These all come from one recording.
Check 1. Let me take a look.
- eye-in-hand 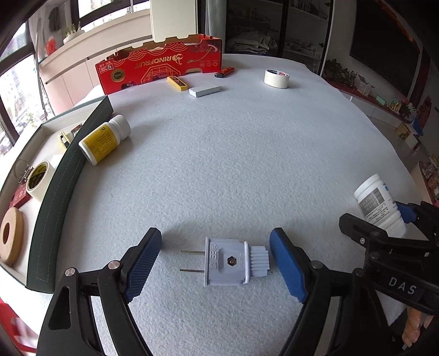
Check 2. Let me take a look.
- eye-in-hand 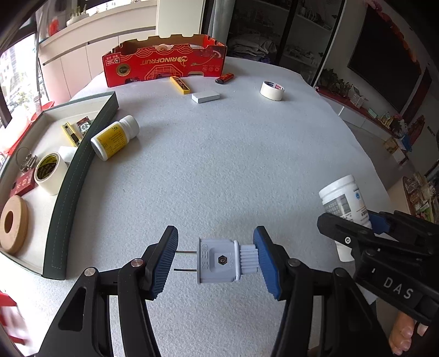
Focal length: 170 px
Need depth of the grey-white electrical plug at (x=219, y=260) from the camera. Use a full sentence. The camera is separated from the grey-white electrical plug at (x=219, y=260) by 9.9 centimetres.
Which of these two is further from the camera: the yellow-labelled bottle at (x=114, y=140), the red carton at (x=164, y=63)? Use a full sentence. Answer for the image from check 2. When the yellow-labelled bottle at (x=114, y=140) and the red carton at (x=164, y=63) are compared by camera distance, the farther is the red carton.
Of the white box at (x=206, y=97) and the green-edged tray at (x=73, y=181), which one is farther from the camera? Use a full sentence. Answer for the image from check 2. Of the green-edged tray at (x=73, y=181) and the white box at (x=206, y=97), the camera is farther from the white box.
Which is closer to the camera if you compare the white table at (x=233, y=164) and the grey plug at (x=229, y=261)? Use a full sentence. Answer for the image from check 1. Depth-wise, of the white table at (x=233, y=164) and the grey plug at (x=229, y=261), the nearer is the grey plug.
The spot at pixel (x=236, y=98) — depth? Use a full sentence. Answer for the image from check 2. The z-distance from the camera to the spot at pixel (x=236, y=98) is 30.3 centimetres.
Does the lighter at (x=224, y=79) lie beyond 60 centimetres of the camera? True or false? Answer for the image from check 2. false
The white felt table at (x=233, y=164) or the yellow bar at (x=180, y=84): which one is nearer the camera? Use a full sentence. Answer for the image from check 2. Between the white felt table at (x=233, y=164) and the yellow bar at (x=180, y=84), the one closer to the camera is the white felt table.
